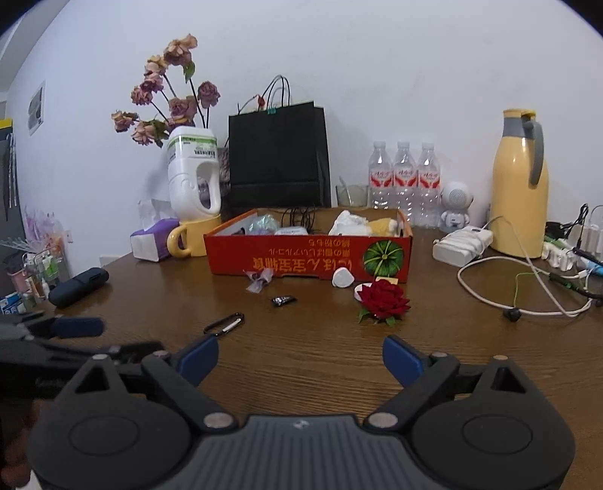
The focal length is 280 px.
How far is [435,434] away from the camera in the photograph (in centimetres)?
4.8

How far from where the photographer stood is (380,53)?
56.0cm

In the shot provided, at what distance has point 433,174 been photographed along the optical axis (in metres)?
0.609

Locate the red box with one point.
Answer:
(307,258)

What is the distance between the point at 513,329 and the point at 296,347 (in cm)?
25.7

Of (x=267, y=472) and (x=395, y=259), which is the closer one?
(x=267, y=472)

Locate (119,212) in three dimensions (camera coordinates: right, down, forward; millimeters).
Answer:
(-836, -269, 1062)

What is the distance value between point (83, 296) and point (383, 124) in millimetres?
800

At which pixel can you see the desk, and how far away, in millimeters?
[320, 362], 256 millimeters

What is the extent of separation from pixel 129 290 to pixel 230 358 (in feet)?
0.982

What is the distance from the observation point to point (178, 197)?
52.1cm

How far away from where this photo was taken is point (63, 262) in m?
1.379

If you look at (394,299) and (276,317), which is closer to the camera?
(394,299)

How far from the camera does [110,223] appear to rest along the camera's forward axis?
111.0 centimetres

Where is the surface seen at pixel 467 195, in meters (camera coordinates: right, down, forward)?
(0.404, -0.187, 0.585)

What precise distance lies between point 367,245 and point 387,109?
1.565 ft

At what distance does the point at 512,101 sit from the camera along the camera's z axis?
1.601 ft

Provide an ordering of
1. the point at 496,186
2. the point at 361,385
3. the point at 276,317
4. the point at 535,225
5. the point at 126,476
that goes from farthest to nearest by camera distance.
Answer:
the point at 496,186 → the point at 535,225 → the point at 276,317 → the point at 361,385 → the point at 126,476

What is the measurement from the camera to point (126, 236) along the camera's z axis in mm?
1100
